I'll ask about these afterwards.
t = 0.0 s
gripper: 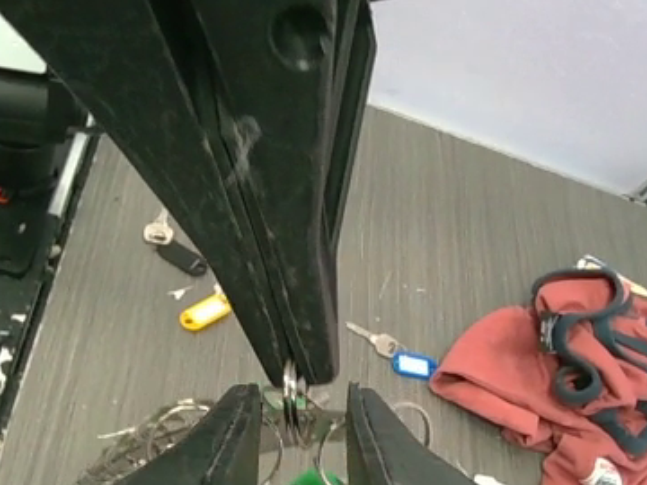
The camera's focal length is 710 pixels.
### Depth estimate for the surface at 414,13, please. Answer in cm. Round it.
82 cm.

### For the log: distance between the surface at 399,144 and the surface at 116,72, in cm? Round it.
74 cm.

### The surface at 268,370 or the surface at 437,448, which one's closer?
The surface at 268,370.

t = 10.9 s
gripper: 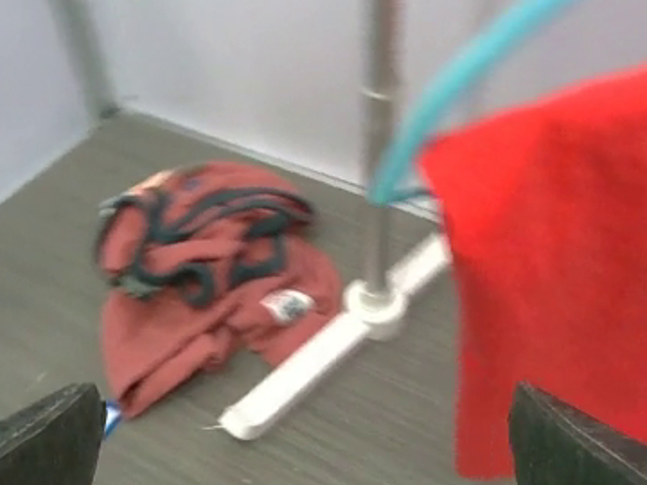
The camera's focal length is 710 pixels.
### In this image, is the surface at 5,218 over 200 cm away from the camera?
No.

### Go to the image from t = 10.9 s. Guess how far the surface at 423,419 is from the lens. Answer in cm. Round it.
60 cm.

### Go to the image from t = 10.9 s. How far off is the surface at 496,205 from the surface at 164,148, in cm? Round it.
70 cm.

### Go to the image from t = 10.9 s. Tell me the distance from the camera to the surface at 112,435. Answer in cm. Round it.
60 cm.

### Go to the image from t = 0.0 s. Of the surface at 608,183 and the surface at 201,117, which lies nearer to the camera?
The surface at 201,117.

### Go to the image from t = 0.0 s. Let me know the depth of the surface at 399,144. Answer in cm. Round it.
82 cm.

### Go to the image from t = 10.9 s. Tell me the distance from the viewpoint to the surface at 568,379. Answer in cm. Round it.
35 cm.

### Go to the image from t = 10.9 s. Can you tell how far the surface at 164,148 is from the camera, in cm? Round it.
91 cm.

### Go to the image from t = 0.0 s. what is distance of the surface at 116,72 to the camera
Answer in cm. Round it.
10 cm.

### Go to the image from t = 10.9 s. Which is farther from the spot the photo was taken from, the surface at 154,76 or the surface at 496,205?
The surface at 154,76.

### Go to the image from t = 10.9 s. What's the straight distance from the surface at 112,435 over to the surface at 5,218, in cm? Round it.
36 cm.

